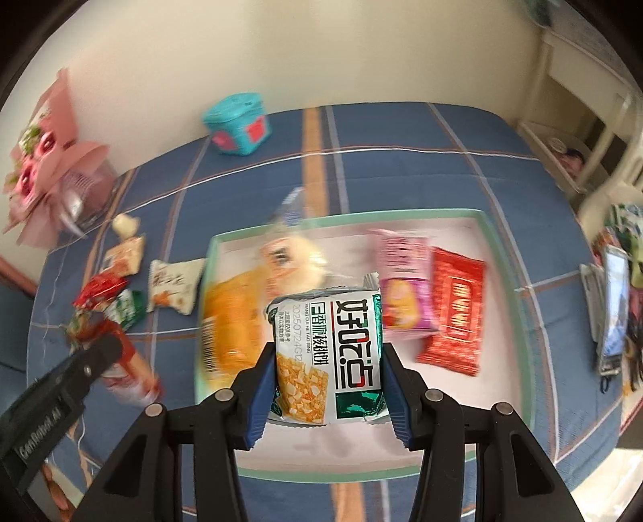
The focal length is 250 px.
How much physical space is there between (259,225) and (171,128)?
35.2 centimetres

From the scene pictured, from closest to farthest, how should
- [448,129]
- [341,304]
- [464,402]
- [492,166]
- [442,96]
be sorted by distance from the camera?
1. [341,304]
2. [464,402]
3. [492,166]
4. [448,129]
5. [442,96]

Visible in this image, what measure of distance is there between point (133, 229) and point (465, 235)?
1.567ft

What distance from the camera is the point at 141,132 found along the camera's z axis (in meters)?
0.34

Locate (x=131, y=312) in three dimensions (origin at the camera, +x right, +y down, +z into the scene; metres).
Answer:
(-0.234, 0.035, 0.229)

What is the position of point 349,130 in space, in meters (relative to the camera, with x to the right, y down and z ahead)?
(0.037, -0.239, 0.334)

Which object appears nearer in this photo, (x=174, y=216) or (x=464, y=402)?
(x=464, y=402)

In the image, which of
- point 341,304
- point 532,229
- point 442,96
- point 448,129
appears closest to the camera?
point 341,304

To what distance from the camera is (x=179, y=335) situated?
235mm

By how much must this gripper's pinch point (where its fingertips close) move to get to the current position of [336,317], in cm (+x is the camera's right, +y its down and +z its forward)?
(0.3, -2.1, -2.0)

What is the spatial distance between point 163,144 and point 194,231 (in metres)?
0.30

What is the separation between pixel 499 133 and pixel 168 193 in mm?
605

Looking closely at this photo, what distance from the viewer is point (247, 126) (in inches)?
11.80

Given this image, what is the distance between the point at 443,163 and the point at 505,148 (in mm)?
168

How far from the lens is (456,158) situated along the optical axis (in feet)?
0.96

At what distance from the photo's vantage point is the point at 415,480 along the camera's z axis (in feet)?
0.51

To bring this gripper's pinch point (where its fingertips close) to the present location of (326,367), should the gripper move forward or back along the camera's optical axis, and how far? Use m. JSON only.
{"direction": "back", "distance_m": 0.025}

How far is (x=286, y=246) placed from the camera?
0.644 feet

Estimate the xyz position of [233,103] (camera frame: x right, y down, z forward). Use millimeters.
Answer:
(-136, -264, 276)

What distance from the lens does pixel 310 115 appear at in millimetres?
369

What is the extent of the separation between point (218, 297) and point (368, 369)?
14.4cm

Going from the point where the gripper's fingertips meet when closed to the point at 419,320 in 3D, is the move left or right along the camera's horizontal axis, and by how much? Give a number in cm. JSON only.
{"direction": "right", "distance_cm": 7.1}

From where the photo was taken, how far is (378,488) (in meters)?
0.16

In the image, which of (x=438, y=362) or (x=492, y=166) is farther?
(x=492, y=166)

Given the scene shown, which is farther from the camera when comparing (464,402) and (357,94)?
(357,94)

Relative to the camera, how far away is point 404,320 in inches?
7.16

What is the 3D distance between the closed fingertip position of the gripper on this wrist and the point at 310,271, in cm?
8.4
